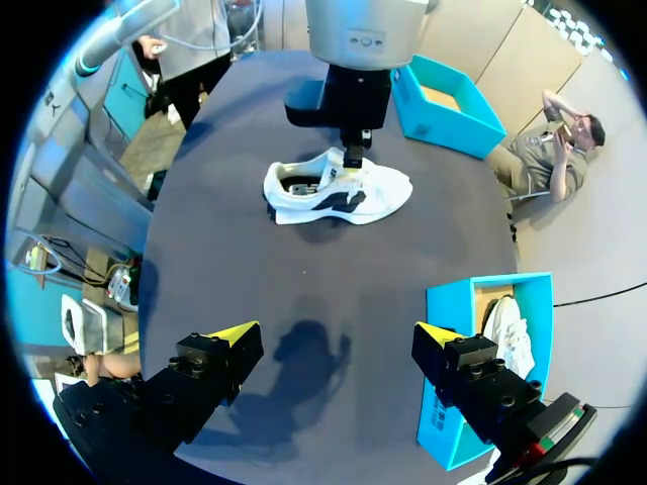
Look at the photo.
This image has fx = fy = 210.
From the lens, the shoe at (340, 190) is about 13.5 in away.
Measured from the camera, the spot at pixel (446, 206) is 18.3 in away.
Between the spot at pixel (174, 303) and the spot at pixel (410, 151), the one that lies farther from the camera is the spot at pixel (410, 151).
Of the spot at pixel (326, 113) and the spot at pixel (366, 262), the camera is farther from the spot at pixel (366, 262).
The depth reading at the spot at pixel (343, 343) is 14.2 in.
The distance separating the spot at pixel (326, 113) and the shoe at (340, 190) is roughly 6.3 in.
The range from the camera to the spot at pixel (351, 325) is 14.6 in.
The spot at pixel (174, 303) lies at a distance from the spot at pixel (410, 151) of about 26.4 in.
